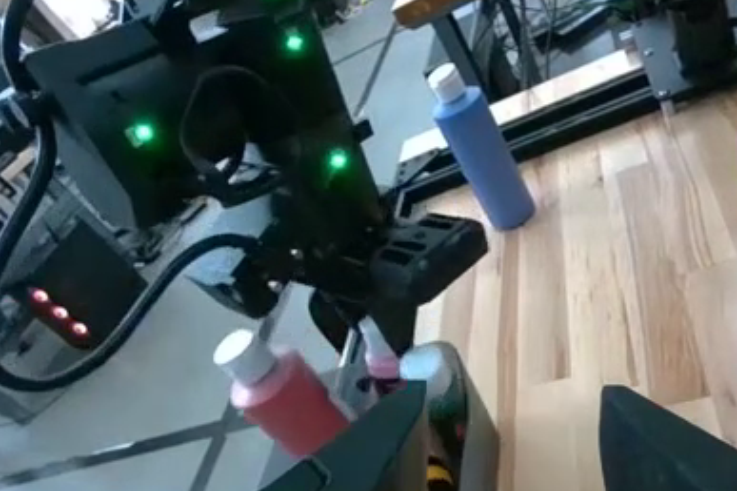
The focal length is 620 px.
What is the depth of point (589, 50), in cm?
250.2
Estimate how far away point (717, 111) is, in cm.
60.1
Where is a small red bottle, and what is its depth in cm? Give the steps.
Pixel: (280, 396)
Edges: (244, 415), (307, 366)
Size in the image = sqrt((307 - 244)^2 + (415 - 366)^2) = 80 px
Real size: about 4.4 cm
Depth = focal length * real size / size in the image = 620 * 4.4 / 80 = 34.1 cm
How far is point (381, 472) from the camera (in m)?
0.072
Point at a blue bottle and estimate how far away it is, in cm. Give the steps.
Pixel: (463, 118)
Edges: (438, 67), (518, 225)
Size in the image = sqrt((518 - 438)^2 + (225 - 67)^2) = 177 px
Real size: about 16.7 cm
Depth = focal length * real size / size in the image = 620 * 16.7 / 177 = 58.5 cm
